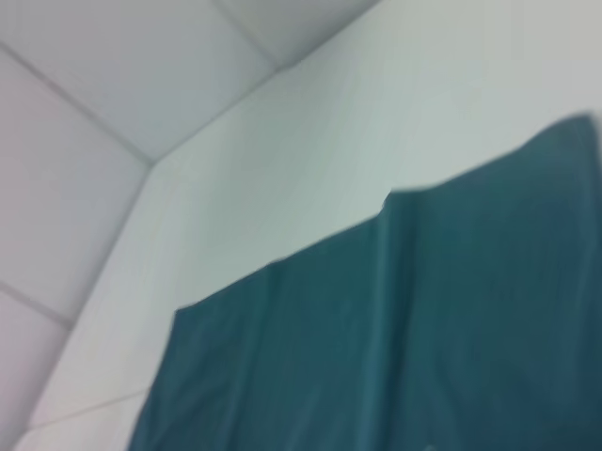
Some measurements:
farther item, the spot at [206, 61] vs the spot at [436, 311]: spot at [206, 61]
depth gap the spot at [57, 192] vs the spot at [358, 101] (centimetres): 32.8
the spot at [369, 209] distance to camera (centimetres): 57.6
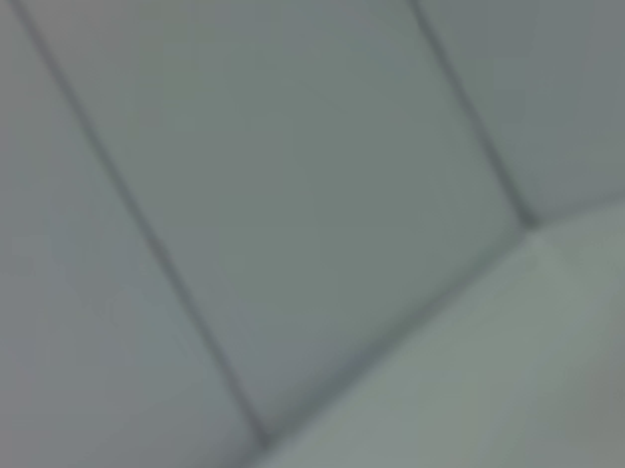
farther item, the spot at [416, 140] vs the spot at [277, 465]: spot at [416, 140]
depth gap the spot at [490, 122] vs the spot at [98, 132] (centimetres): 22.7
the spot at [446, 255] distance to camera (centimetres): 115.9
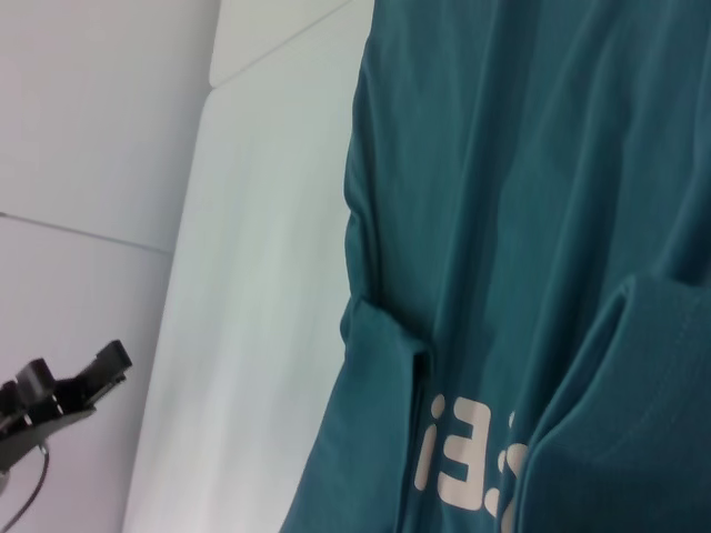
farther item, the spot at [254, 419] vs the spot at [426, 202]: spot at [254, 419]
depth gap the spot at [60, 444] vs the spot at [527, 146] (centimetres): 44.8
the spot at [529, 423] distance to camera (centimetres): 31.2
